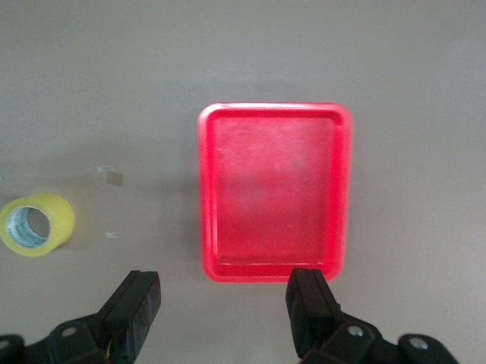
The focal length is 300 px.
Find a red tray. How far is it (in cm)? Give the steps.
Position in the image: (275, 110)
Edge pixels: (274, 103), (274, 282)
Size in pixels = 282 - 103 = 179 px
Real size: about 33.1 cm
Depth = focal length * real size / size in pixels = 300 * 33.1 / 179 = 55.5 cm
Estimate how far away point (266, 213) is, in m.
0.563
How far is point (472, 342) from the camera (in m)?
0.618
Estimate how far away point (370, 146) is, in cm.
54.0
